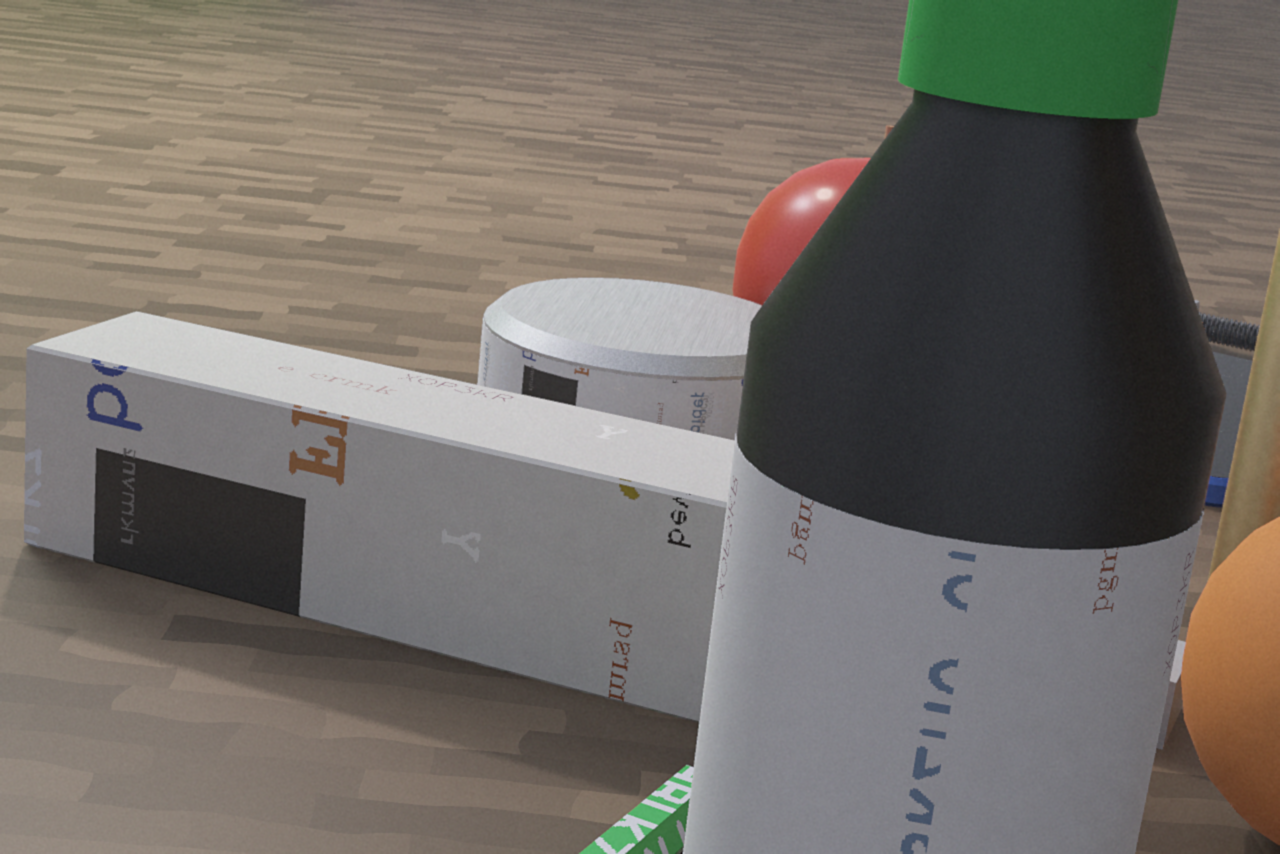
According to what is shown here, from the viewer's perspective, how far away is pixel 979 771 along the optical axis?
0.224m

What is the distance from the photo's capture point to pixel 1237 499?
44.9 cm

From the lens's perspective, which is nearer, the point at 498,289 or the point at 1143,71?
the point at 1143,71

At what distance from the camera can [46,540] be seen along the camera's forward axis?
40.8 centimetres

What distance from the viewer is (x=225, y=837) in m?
0.307

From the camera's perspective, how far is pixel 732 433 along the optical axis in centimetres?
48.3

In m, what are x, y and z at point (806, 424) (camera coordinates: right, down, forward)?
(0.019, 0.000, 0.223)

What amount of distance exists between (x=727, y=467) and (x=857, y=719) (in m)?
0.147

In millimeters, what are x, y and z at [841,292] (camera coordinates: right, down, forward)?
(23, -15, 223)

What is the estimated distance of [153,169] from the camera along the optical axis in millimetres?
803

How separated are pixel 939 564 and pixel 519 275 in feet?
1.593

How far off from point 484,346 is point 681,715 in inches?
6.49

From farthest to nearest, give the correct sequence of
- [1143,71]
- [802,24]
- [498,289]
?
[802,24] > [498,289] > [1143,71]

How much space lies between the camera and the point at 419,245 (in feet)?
2.365

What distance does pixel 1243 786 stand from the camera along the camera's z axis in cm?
32.3

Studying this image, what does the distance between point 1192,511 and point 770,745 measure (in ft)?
0.184

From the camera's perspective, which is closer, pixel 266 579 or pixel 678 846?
pixel 678 846
